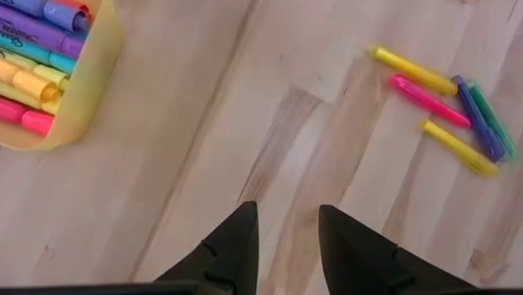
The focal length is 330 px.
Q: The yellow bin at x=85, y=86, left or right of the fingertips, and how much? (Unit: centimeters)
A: 14 cm to the left
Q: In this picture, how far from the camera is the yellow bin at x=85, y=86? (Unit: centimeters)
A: 24 cm
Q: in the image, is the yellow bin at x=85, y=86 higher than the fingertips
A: yes
